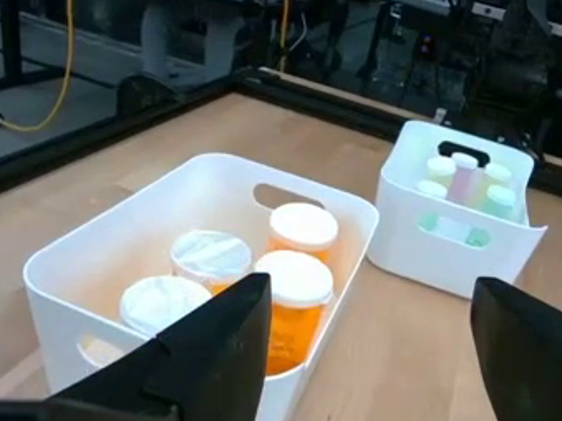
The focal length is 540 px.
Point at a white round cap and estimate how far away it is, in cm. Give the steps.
Position in the image: (304, 222)
Edge pixels: (276, 210), (334, 239)
Size in pixels = √((334 − 276)² + (239 − 210)²) = 65 px
Physical size ≈ 4.4 cm
Distance from the camera = focal length × physical size / size in pixels = 540 × 4.4 / 65 = 36.6 cm
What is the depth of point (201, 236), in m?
0.319
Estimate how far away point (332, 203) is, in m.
0.395
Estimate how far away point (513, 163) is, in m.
0.567
